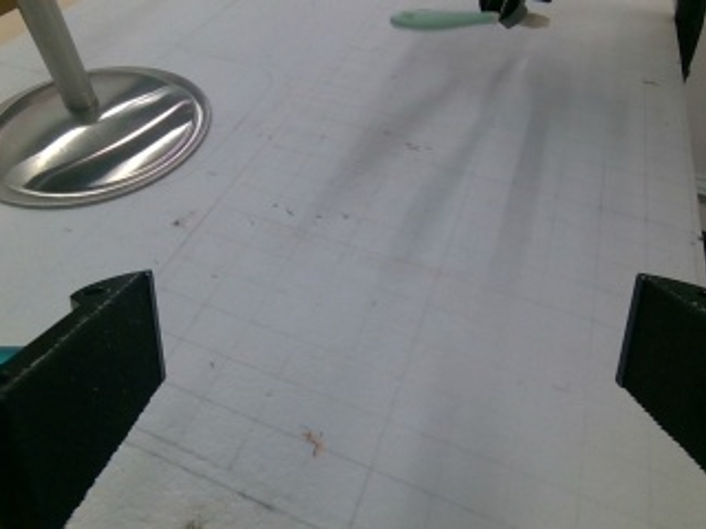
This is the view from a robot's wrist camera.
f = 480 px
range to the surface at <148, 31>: 38.9 cm.
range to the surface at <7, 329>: 20.6 cm.
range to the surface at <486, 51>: 37.6 cm.
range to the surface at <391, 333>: 21.0 cm.
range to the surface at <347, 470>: 17.3 cm.
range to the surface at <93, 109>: 29.0 cm.
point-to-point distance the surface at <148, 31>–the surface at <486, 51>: 27.5 cm.
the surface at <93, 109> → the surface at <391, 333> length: 23.1 cm.
